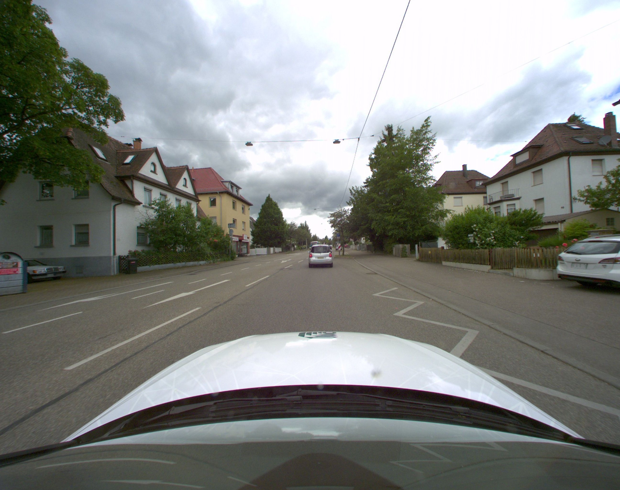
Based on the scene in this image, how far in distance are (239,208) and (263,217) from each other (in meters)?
11.0

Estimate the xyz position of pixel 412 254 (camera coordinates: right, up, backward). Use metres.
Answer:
(9.94, -1.04, -23.43)

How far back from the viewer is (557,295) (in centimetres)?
589

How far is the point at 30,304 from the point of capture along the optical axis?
7598 mm

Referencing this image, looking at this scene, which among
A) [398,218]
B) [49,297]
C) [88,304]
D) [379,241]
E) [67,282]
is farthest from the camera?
[379,241]

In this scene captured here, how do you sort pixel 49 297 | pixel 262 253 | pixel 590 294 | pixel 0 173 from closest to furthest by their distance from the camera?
1. pixel 590 294
2. pixel 49 297
3. pixel 0 173
4. pixel 262 253

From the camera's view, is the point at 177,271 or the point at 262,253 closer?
the point at 177,271

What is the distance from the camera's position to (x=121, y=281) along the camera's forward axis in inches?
502

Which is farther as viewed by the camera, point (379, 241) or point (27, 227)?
point (379, 241)

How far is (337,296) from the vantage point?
6965mm

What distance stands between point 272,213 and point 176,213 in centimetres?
3017

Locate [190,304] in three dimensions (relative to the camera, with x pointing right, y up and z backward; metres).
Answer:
(-3.49, -1.69, -6.55)

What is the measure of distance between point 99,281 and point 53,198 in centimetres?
790

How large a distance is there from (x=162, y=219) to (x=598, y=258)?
22037 mm

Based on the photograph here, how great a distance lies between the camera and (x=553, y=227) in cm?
1507

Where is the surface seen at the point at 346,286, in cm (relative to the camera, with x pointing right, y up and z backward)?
(122, -156, -862)

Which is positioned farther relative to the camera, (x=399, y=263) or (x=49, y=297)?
(x=399, y=263)

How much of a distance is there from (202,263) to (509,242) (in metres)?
21.6

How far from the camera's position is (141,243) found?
1791 cm

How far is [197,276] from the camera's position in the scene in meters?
14.1

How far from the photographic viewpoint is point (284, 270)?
14576 millimetres

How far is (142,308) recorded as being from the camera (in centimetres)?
638

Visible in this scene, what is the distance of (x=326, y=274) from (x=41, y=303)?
10739 millimetres
